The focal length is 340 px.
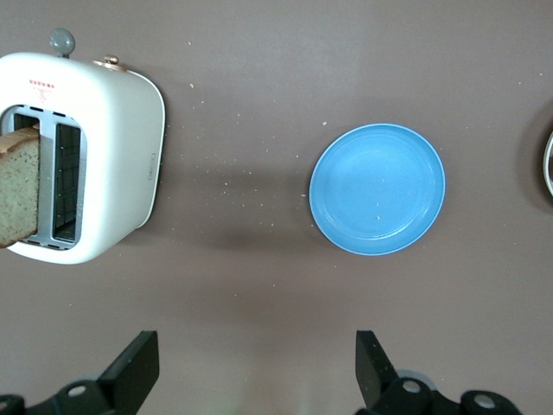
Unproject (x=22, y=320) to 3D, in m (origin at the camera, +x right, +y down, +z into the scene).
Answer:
(-0.455, 0.194, 0.589)

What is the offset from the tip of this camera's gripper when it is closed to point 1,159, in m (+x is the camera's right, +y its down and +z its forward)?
(-0.237, -0.108, 0.132)

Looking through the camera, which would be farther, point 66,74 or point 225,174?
point 225,174

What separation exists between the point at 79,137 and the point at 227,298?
0.332 metres

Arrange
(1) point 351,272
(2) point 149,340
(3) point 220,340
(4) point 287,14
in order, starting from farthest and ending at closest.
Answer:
(3) point 220,340 → (1) point 351,272 → (4) point 287,14 → (2) point 149,340

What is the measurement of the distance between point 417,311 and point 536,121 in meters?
0.344

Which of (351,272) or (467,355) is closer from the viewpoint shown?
(351,272)

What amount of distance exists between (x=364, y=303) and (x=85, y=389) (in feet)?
1.705

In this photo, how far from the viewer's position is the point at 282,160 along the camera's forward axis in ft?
1.646

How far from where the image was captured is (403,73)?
18.32 inches

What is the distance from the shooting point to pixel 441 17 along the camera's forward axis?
44.5cm

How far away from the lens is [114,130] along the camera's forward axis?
0.345m

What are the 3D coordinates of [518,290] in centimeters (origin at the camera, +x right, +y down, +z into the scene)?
(40.2, 13.3, 55.9)

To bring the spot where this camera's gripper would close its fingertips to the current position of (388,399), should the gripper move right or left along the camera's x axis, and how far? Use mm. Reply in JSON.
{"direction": "right", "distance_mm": 43}

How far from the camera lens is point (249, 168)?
1.660 feet

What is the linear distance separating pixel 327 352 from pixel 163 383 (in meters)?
0.312

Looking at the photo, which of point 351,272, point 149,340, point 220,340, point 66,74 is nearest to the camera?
point 149,340

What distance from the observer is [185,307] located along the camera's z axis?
1.891 ft

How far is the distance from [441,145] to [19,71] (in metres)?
0.521

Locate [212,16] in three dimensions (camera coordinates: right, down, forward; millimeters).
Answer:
(-89, -262, 448)

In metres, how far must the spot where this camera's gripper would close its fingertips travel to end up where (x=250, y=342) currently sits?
0.467

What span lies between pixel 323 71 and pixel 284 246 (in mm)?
269

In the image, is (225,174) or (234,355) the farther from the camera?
(234,355)

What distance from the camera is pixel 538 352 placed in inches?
23.35

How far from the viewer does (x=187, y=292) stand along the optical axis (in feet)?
1.865

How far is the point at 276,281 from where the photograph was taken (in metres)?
0.560

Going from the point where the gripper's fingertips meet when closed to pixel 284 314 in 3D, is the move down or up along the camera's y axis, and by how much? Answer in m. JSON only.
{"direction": "down", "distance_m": 0.116}
